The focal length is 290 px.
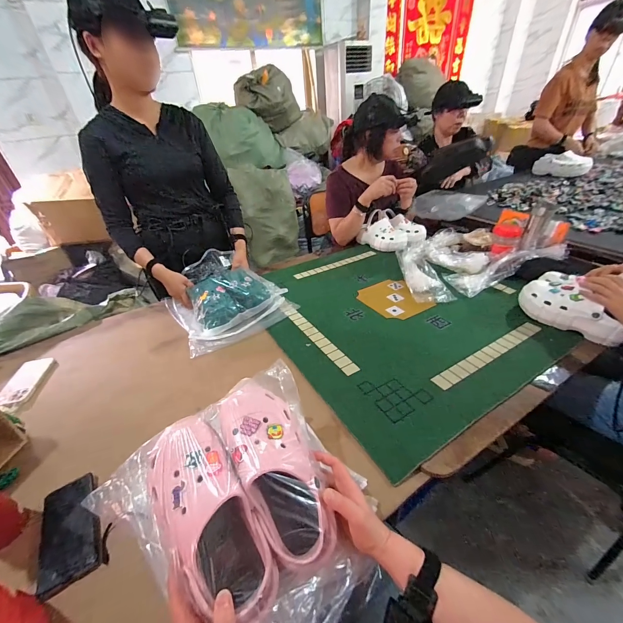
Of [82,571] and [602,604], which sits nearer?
[82,571]

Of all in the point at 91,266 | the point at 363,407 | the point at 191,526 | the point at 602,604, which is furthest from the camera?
the point at 91,266

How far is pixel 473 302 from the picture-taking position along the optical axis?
971mm

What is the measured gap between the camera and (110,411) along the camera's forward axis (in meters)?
0.651

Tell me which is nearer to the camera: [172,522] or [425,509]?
[172,522]

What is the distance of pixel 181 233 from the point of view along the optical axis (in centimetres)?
100.4

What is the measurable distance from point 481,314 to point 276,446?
0.788 m

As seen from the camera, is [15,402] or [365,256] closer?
[15,402]

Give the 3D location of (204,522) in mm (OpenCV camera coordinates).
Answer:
(-128, 253, 339)

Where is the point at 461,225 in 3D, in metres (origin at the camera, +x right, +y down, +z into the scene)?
(0.713, -0.405, 1.391)

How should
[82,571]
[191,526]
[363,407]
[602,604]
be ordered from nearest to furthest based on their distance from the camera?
[191,526]
[82,571]
[363,407]
[602,604]

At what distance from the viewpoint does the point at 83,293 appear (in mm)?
2185

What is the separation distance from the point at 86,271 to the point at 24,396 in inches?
77.60

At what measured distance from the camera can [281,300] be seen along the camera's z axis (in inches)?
36.41

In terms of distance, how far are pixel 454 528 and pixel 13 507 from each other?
122.2cm

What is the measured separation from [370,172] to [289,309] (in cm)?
86.8

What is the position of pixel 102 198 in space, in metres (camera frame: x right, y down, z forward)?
(-0.686, -0.368, 0.949)

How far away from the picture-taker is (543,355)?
745 millimetres

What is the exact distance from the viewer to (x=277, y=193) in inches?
103.38

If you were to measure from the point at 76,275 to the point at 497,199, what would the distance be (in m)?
2.916

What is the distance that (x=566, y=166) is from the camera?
1.910 meters

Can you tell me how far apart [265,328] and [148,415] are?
371 mm

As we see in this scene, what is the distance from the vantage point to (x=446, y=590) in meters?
0.350
